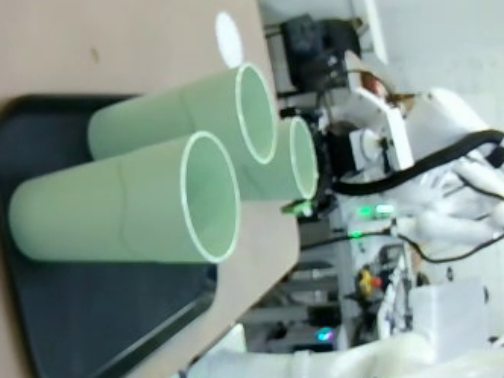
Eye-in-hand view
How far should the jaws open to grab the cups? 2.9 in
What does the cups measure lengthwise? 6.8 in
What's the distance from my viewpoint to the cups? 13.7 in
